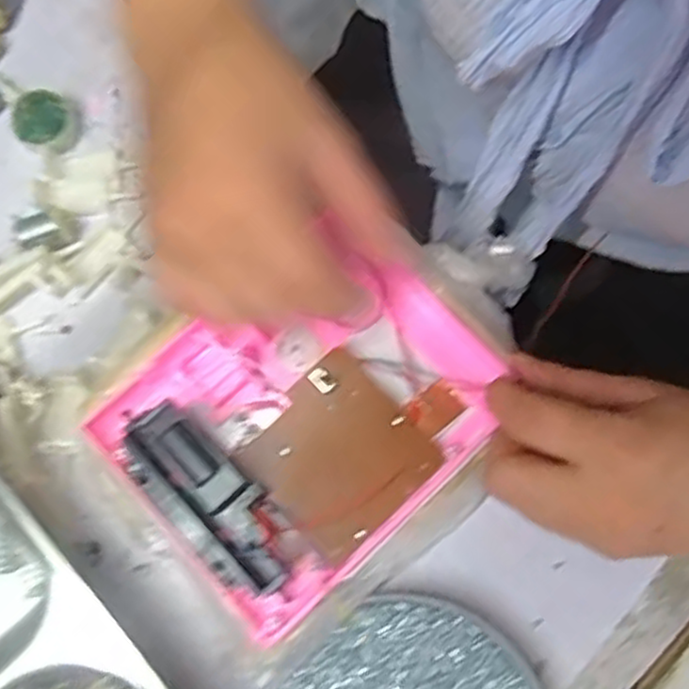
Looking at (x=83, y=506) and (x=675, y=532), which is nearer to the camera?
(x=675, y=532)

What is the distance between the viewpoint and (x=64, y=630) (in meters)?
0.336

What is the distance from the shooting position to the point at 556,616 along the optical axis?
1.182 feet

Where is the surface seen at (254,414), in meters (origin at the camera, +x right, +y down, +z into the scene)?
(-0.042, 0.033, 0.347)

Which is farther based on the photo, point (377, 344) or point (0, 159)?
point (0, 159)

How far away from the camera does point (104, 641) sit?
1.111 feet

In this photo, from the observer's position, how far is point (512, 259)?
358mm

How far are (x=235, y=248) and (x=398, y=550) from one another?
15.9cm

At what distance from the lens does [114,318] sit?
1.285ft

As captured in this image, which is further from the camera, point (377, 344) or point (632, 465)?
point (377, 344)

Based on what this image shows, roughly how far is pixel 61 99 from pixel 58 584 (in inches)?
10.00

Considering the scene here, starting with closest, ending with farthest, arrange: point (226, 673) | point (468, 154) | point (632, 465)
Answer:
point (632, 465) → point (226, 673) → point (468, 154)

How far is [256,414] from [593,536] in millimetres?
158

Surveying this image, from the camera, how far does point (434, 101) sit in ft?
1.379

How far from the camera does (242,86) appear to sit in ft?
0.826

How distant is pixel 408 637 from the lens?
1.126 ft

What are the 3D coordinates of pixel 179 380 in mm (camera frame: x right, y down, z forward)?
(-78, 17, 348)

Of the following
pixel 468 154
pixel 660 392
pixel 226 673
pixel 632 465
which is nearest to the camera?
pixel 632 465

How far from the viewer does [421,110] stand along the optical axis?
43.6cm

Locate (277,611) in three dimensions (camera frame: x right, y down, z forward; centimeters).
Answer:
(-3.0, 11.7, 32.4)

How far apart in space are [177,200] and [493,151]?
15.8cm

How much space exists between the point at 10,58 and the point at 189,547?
0.985 feet

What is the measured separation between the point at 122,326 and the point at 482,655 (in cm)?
24.3
